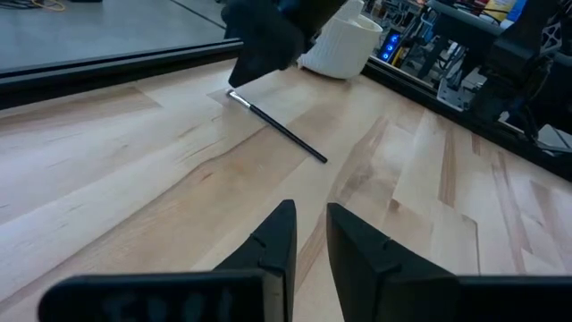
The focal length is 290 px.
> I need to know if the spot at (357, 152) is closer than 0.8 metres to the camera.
Yes
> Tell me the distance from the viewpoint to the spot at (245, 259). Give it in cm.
I'd say 6.4 centimetres.
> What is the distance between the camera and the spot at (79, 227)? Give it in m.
The spot at (79, 227) sits about 0.160 metres away.
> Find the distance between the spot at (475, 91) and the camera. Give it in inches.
Looks like 20.5 inches.
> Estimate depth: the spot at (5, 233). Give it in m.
I'd estimate 0.146 metres.
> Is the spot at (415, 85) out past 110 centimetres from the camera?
No
